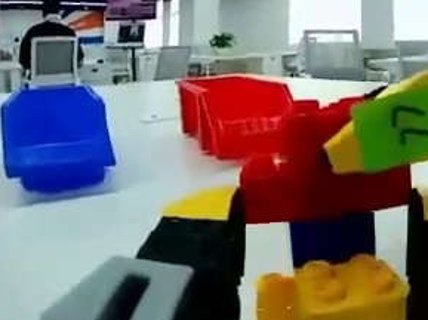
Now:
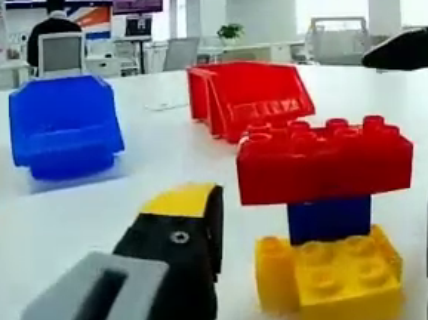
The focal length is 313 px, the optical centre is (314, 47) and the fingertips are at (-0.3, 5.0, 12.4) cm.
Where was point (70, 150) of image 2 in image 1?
[61, 163]
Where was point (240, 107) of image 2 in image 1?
[231, 123]
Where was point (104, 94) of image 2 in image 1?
[95, 106]
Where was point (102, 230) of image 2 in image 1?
[99, 246]
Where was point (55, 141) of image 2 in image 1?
[46, 153]
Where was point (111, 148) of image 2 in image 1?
[102, 162]
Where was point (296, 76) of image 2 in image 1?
[287, 92]
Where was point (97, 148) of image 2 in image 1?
[88, 162]
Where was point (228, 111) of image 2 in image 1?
[219, 127]
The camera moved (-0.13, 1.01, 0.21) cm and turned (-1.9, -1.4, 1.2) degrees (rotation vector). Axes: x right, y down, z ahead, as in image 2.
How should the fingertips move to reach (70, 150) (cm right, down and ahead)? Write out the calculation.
In image 1: (61, 163)
Lens distortion: too large to triangulate
Depth by eye: about 19.9 cm
Right of the camera: about -21.2 cm
Down from the camera: about 8.9 cm
Offset = (right, down, depth) - fingertips = (-21.2, 8.9, 19.9) - (-0.3, 5.0, 12.4) = (-20.9, 3.9, 7.5) cm
Would the fingertips close on that exact spot? no
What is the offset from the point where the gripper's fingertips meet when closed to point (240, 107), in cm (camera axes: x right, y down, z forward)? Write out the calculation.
In image 1: (231, 123)
Lens distortion: small
Without the rotation = (231, 123) rotated by (1.9, 1.4, -1.2) degrees = (241, 113)
Disparity in y = 113 - 107 = 6 px, too small to triangulate
Depth by eye: about 32.1 cm
Right of the camera: about -7.8 cm
Down from the camera: about 6.4 cm
Offset = (right, down, depth) - fingertips = (-7.8, 6.4, 32.1) - (-0.3, 5.0, 12.4) = (-7.5, 1.4, 19.7) cm
Would the fingertips close on that exact spot? no
